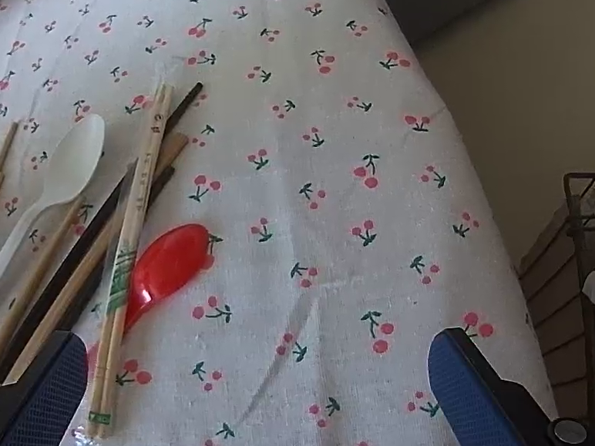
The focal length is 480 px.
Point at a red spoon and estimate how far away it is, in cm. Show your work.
Pixel: (173, 255)
Opposite edges: (142, 253), (174, 293)
Size in the image = sqrt((174 - 142)^2 + (293 - 253)^2) = 51 px
Real size ≈ 2.5 cm
Depth = focal length * real size / size in the image = 480 * 2.5 / 51 = 23.5 cm
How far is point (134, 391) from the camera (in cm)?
19.7
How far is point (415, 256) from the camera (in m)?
0.201
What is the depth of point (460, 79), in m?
0.606
